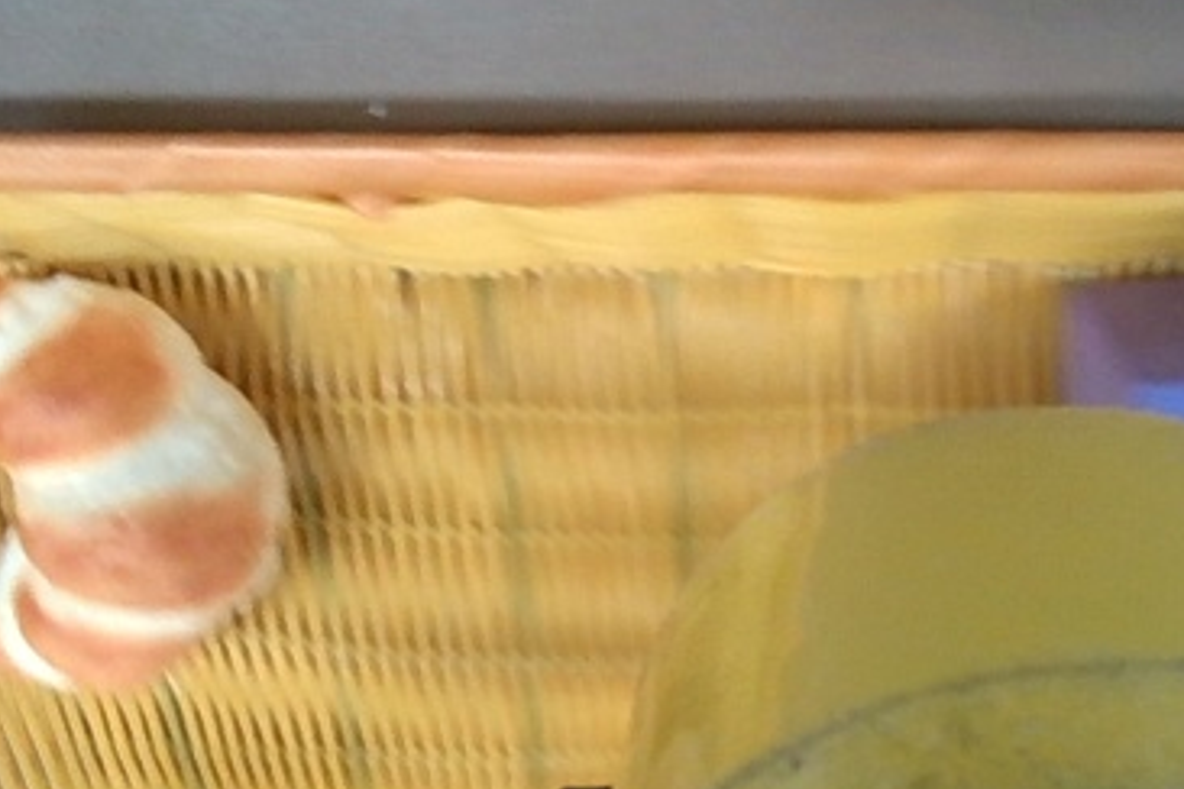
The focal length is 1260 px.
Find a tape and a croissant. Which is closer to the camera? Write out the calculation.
Tape: pixel (1056, 616), depth ~ 10.4 cm
Croissant: pixel (143, 470), depth ~ 25.3 cm
Depths: 10.4 < 25.3
Closer to the camera: tape
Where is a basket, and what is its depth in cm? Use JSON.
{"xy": [532, 360], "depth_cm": 28.9}
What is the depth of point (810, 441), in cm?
29.4
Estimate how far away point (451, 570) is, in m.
0.310
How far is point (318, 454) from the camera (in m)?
0.298
